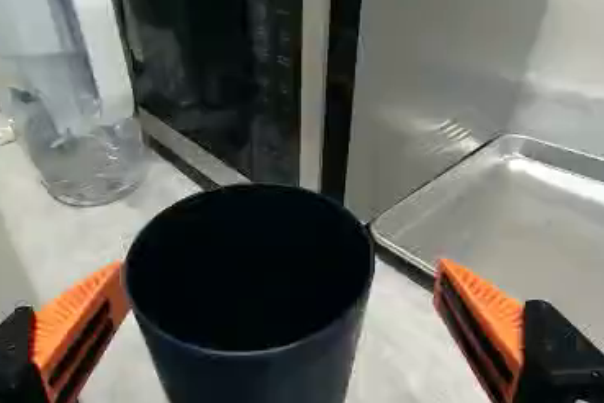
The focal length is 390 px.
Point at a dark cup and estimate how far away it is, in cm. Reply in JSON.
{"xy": [247, 280], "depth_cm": 19.9}
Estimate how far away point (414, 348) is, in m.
0.291
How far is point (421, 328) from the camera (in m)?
0.306
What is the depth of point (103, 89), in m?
0.327
